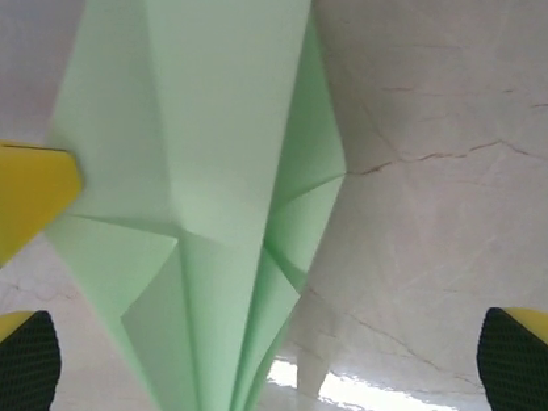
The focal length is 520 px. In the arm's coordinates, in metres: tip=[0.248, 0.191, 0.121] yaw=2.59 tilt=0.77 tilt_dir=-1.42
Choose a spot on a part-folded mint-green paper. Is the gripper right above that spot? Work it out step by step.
Part-folded mint-green paper: at (193, 116)
Spot straight below the gripper: (431, 260)
Offset right in the image: about -0.060 m
Offset up in the image: about 0.051 m
Image right, in the arm's axes = (cos(yaw), sin(yaw)) = (cos(2.59), sin(2.59)) = (-0.852, 0.524)
Image up, in the arm's axes = (-sin(yaw), cos(yaw)) = (-0.524, -0.852)
Move = offset right * image right + offset up * image up = -0.060 * (-0.852, 0.524) + 0.051 * (-0.524, -0.852) = (0.024, -0.075) m
New position = tip + move = (0.248, 0.191) + (0.024, -0.075) = (0.272, 0.116) m
Distance to move = sqrt(0.024^2 + (-0.075)^2) = 0.079 m
Lined up (within 0.02 m)? 0.079 >= 0.02, so no
